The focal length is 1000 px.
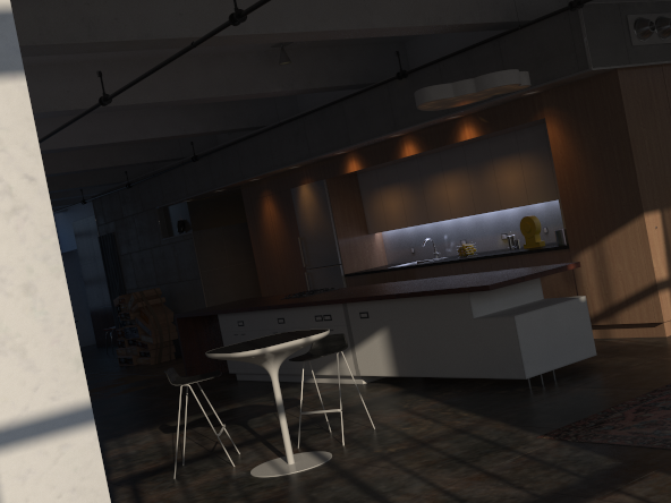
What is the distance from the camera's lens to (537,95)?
10723 millimetres

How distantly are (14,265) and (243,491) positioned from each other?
18.2 ft

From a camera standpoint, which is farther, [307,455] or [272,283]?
[272,283]

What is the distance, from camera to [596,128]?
10104 mm

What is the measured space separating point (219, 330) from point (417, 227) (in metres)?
3.18

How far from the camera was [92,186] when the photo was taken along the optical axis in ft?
65.5

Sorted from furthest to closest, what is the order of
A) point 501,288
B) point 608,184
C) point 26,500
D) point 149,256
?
point 149,256, point 608,184, point 501,288, point 26,500

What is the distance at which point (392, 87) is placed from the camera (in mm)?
11994

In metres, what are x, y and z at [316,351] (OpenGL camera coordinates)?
(-0.15, -0.83, -8.32)

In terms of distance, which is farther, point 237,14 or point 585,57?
point 585,57

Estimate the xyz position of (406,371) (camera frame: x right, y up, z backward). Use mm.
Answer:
(707, -1188, -9951)

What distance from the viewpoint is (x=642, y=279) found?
32.6 feet

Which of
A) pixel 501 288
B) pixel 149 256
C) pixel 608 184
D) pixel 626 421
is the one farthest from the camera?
pixel 149 256

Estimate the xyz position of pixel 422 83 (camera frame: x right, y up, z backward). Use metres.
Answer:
(1.00, 1.94, -11.52)

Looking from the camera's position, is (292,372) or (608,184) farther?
(292,372)

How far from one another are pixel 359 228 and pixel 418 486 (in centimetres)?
865

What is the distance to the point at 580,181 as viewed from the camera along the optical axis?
34.1 ft

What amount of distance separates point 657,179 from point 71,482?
29.7ft

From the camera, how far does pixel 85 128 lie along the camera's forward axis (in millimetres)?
13882

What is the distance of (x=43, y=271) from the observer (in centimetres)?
177

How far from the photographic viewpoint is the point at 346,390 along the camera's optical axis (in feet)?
34.7

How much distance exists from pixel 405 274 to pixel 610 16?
4.78m

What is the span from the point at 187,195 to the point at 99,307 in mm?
8452
